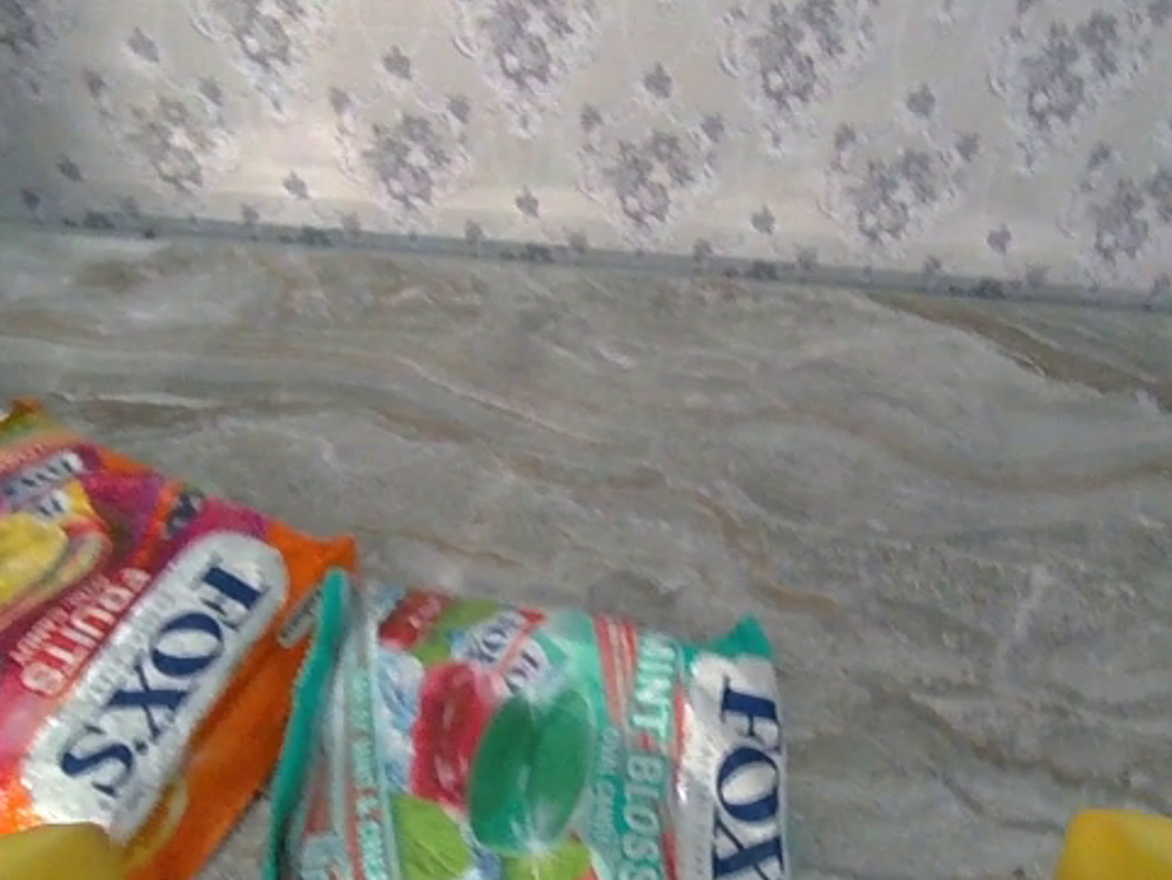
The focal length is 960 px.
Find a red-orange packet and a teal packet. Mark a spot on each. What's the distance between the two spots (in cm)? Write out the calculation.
Red-orange packet: pixel (59, 637), depth ~ 27.5 cm
Teal packet: pixel (532, 825), depth ~ 23.5 cm
Difference across the image ~ 14.5 cm
Depth difference = 27.5 - 23.5 = 4.0 cm
Total distance = sqrt(difference across the image**2 + depth difference**2) = sqrt(14.5**2 + 4.0**2) = 15.0 cm
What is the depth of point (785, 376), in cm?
41.2
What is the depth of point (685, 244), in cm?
47.7
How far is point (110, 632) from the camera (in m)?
0.276
